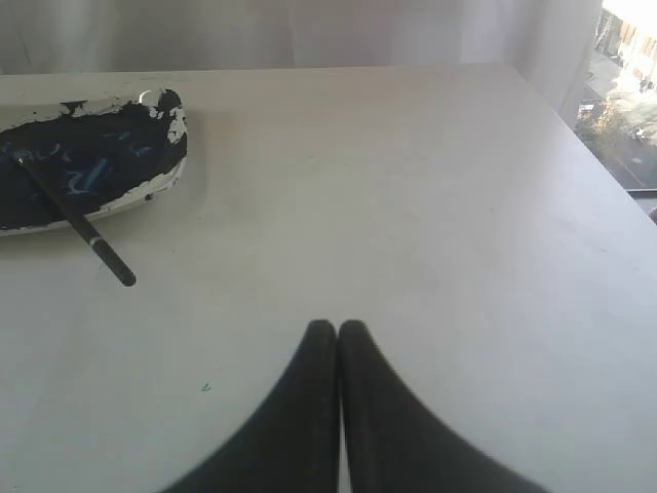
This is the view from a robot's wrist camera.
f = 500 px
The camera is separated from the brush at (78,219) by 39.6 cm.
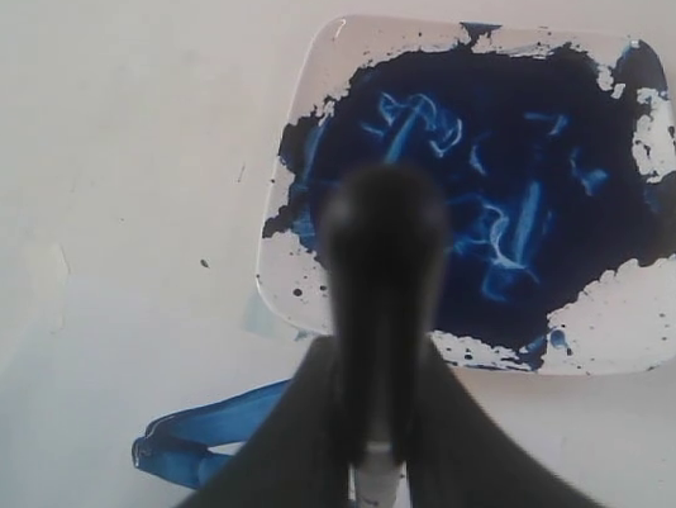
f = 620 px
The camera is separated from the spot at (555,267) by 36.0 cm.
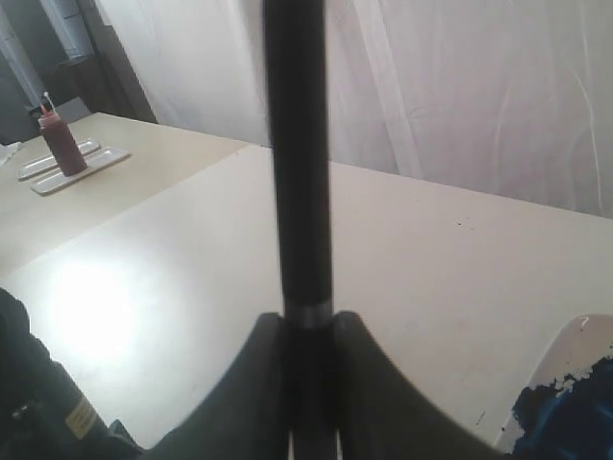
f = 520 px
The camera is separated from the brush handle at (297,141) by 8.4 cm.
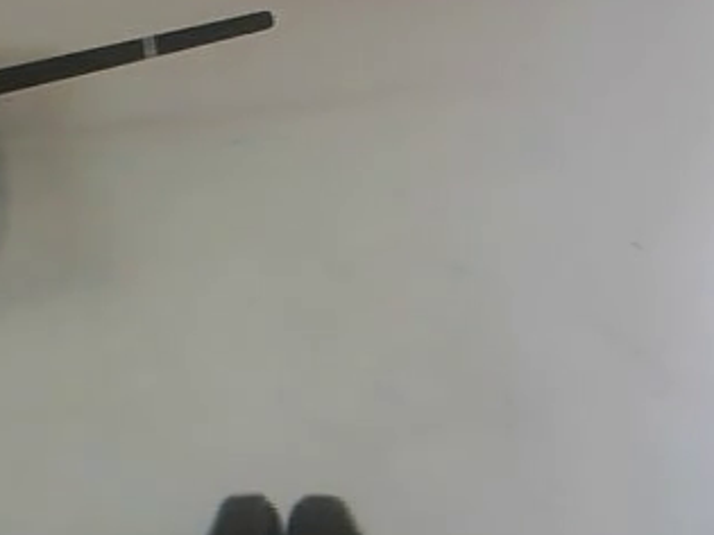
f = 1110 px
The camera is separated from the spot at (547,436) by 35.2 cm.
